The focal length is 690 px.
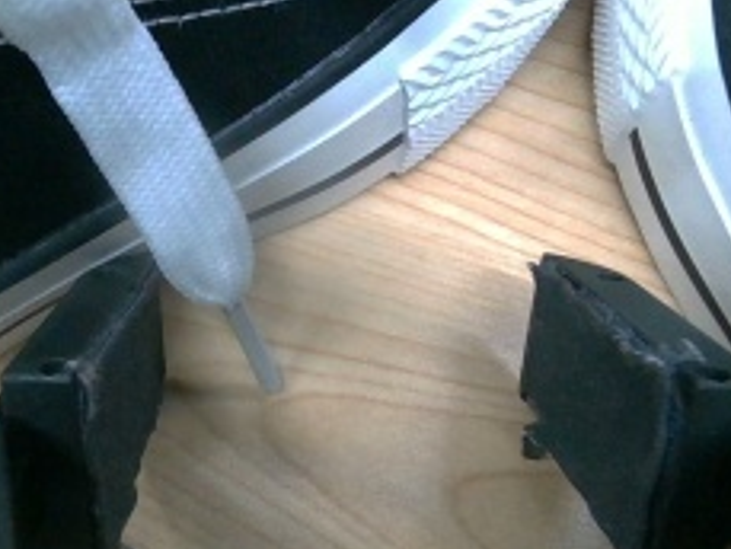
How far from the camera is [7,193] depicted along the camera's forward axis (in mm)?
70

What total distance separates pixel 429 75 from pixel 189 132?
0.167 feet

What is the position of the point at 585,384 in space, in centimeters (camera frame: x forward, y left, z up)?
(8.2, -2.4, -1.2)

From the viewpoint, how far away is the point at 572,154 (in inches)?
5.49

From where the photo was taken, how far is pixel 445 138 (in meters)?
0.132

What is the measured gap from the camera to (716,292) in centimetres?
11.0

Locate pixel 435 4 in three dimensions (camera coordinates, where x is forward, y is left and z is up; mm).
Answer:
(109, -10, 42)

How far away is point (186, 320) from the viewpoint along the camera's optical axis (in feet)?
0.369

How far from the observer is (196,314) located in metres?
0.113

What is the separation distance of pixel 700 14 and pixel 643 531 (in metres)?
0.079

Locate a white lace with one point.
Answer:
(116, 103)

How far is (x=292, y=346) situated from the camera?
11.2cm

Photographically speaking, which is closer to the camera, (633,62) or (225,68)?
(225,68)

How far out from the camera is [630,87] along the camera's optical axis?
124 millimetres

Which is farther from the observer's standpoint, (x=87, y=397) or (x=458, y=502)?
(x=458, y=502)

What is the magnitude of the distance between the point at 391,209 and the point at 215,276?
2.06 inches

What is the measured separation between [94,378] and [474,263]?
77mm
